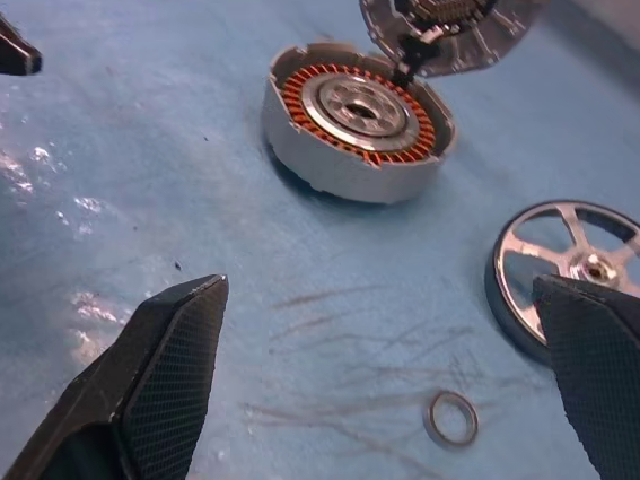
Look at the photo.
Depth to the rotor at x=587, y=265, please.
Roughly 18.8 centimeters
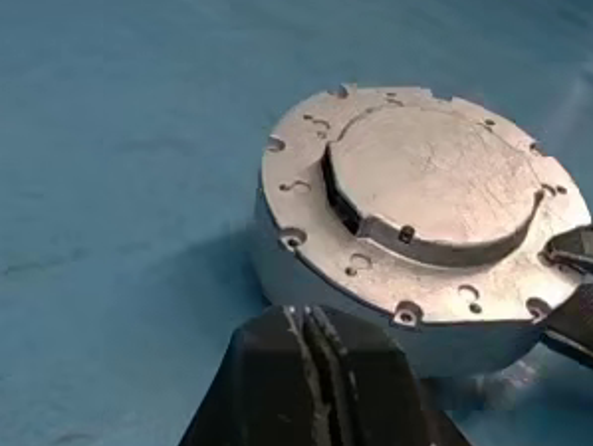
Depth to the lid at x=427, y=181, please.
Roughly 21.0 centimeters
